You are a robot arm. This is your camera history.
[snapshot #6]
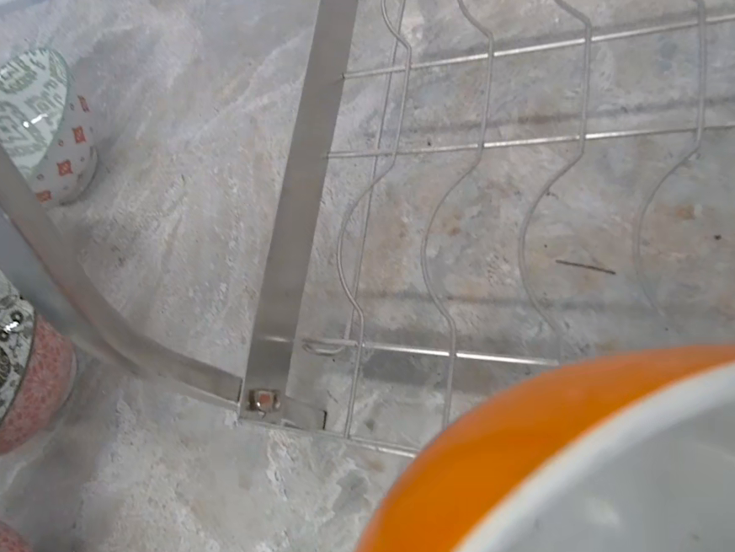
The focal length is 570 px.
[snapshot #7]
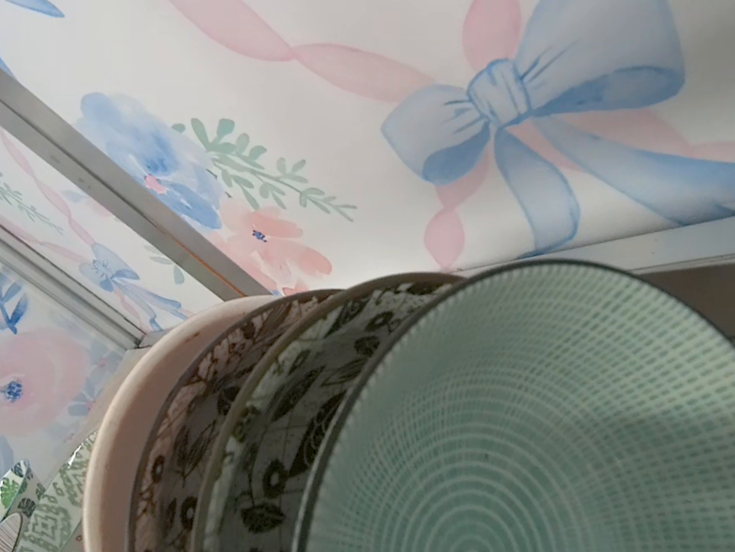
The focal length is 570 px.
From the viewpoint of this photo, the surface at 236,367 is 5.7 in away.
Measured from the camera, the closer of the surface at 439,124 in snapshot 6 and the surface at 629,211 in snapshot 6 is the surface at 629,211 in snapshot 6.
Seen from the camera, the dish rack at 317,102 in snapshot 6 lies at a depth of 9.9 in.
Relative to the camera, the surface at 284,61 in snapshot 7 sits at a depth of 12.1 in.
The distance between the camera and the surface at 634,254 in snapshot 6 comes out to 9.2 in.
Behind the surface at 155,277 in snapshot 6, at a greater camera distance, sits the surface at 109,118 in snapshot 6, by 2.9 in.
